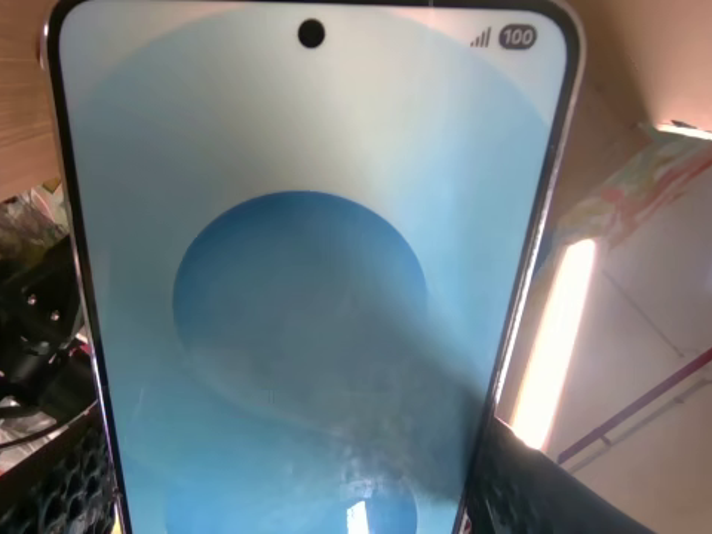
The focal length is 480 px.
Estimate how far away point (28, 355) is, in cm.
44.8
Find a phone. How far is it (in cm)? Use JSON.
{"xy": [310, 143], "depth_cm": 6.8}
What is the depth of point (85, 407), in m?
0.47
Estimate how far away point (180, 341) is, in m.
0.08
